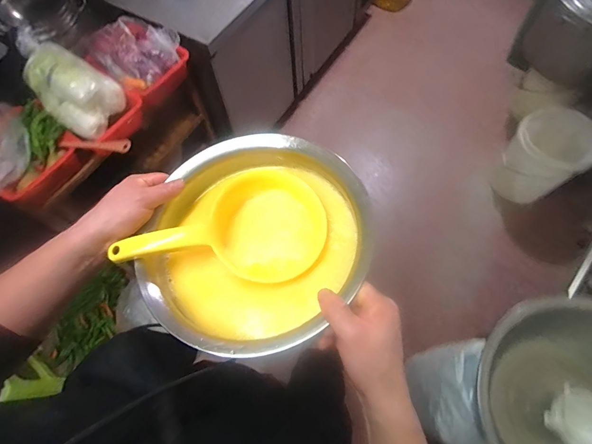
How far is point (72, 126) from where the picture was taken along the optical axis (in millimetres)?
967

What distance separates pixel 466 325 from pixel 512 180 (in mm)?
758

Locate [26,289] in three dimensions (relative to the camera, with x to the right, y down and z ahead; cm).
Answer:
(-30.4, 7.6, 37.6)

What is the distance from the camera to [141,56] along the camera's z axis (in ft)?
3.426

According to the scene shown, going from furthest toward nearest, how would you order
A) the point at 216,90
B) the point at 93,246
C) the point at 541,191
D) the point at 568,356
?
the point at 541,191, the point at 216,90, the point at 568,356, the point at 93,246

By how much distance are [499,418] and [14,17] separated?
1.820 meters

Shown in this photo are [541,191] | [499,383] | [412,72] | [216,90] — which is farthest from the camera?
[412,72]

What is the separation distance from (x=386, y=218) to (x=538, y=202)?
690mm

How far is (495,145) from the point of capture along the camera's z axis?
1775 mm

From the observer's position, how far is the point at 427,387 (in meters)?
0.942

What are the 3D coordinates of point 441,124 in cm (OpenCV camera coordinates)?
(83.0, -55.2, 189.7)

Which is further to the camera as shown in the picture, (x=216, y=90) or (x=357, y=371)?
(x=216, y=90)

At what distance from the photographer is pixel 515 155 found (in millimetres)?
1524

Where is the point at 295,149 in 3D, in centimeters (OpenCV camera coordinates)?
(0.0, -10.1, 46.4)

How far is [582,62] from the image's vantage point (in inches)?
52.02

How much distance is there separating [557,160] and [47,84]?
1.826 meters

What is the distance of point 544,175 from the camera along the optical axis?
1.454m

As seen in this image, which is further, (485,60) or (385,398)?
(485,60)

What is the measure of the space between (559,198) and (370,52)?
1.398 m

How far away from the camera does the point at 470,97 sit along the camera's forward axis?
196.2 cm

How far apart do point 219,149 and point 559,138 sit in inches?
58.47

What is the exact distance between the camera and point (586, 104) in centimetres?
146.2

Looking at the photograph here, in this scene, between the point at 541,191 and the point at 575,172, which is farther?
the point at 541,191
